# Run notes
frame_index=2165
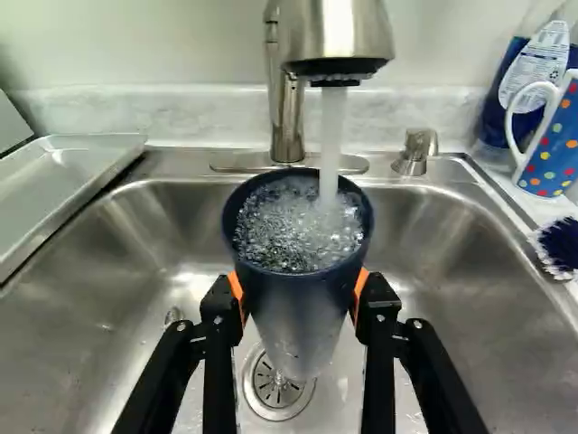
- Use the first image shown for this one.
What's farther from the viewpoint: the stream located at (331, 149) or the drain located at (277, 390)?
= drain
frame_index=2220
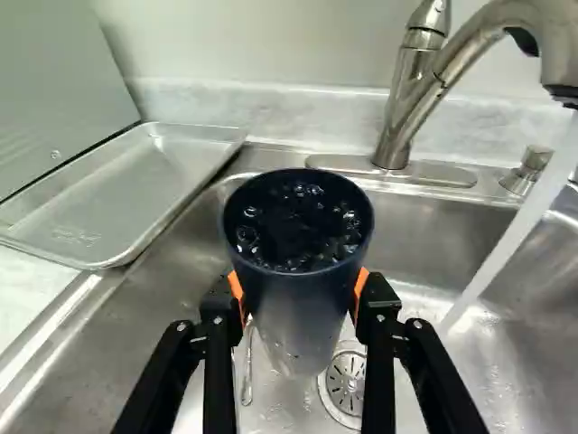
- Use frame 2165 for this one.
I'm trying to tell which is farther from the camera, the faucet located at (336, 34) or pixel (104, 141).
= pixel (104, 141)
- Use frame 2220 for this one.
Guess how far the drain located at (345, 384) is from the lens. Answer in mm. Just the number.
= 334
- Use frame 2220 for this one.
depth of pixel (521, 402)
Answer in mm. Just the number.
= 284
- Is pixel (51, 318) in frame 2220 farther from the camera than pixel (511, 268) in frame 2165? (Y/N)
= N
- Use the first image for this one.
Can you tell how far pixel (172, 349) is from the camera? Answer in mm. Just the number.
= 107
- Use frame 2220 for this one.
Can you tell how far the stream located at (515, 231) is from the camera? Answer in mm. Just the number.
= 133
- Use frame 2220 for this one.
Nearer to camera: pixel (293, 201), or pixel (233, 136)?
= pixel (293, 201)
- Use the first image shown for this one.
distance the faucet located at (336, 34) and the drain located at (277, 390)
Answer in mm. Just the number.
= 409
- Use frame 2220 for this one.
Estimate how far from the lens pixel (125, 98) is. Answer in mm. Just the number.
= 393
